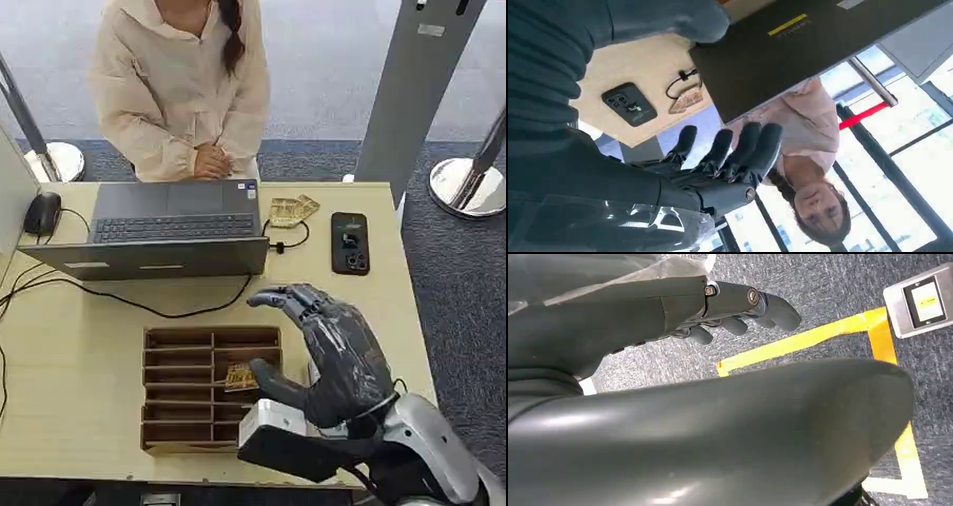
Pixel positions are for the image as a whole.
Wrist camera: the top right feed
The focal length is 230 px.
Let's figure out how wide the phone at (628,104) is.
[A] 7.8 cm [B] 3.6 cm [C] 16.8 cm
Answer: A
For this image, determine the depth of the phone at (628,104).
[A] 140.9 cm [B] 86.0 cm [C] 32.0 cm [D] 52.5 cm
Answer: D
